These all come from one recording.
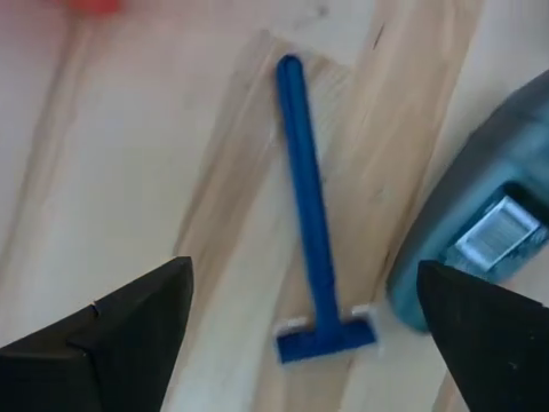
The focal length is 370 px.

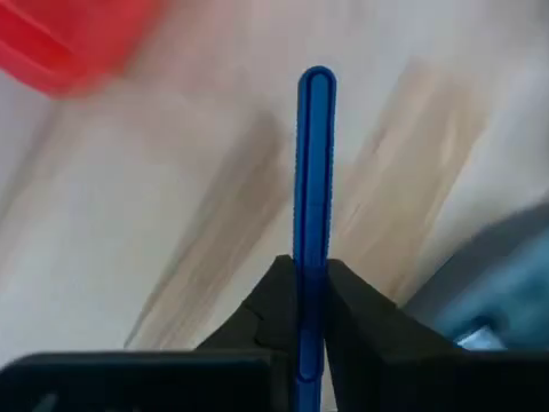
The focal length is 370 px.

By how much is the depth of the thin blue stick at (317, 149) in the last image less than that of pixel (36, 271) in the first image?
1.9 inches

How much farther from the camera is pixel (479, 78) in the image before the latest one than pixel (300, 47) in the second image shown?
0.9 inches

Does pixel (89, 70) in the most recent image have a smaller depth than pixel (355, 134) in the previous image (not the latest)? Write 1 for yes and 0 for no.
1

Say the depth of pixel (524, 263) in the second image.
approximately 5.0 inches

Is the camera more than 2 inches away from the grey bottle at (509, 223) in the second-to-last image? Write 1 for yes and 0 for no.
1

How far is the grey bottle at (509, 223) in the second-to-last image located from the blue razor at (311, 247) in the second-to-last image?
approximately 2.9 inches

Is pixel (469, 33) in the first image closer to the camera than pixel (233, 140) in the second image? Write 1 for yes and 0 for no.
0

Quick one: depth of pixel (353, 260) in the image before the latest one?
approximately 6.5 inches

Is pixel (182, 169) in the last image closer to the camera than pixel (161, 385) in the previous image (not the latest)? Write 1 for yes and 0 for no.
0

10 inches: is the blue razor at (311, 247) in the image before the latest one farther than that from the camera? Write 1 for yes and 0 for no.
0

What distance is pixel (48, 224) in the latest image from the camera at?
approximately 5.1 inches

